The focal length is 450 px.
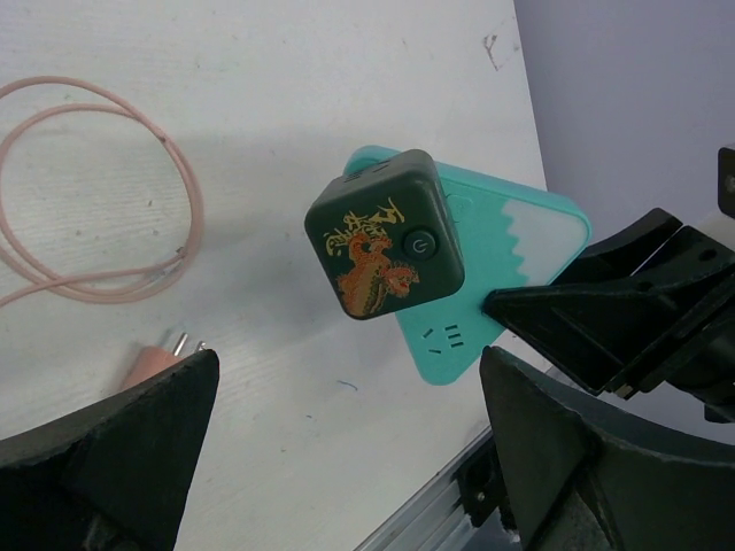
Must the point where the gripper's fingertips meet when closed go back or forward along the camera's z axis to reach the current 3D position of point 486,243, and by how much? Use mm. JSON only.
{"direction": "forward", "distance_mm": 89}

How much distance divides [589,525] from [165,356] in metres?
0.255

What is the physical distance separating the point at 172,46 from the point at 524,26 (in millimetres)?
566

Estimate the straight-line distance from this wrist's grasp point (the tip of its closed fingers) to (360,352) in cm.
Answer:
24.7

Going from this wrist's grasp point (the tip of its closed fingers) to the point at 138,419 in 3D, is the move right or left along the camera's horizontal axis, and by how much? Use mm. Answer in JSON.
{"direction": "left", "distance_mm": 42}

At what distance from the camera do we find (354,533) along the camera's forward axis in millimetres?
378

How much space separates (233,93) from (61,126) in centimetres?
11.5

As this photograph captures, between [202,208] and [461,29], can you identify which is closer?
[202,208]

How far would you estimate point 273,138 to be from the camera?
343 millimetres

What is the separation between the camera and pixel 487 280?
9.74 inches

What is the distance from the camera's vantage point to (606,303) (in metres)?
0.237

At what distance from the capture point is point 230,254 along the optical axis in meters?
0.314

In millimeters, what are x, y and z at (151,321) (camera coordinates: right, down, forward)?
(-139, 27, 276)

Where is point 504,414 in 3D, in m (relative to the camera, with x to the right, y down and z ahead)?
(0.036, 0.037, 0.123)

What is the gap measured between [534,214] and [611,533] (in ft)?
0.584

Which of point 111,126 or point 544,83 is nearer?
point 111,126

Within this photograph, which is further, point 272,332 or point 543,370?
point 543,370

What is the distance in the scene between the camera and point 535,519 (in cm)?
10.3

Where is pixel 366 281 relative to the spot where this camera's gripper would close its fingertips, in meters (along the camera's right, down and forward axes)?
(0.005, -0.023, 0.041)

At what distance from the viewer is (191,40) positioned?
0.302 metres

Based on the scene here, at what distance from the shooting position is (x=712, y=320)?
0.737ft

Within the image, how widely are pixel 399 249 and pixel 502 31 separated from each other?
0.552 metres

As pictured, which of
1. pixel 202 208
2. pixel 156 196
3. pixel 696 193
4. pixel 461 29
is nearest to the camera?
pixel 156 196

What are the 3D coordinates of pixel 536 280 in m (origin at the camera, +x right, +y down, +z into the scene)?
(0.089, 0.001, 0.246)

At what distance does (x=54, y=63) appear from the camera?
24.8 cm

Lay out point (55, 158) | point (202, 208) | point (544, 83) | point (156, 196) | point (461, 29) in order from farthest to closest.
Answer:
1. point (544, 83)
2. point (461, 29)
3. point (202, 208)
4. point (156, 196)
5. point (55, 158)

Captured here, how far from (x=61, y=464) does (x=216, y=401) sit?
245mm
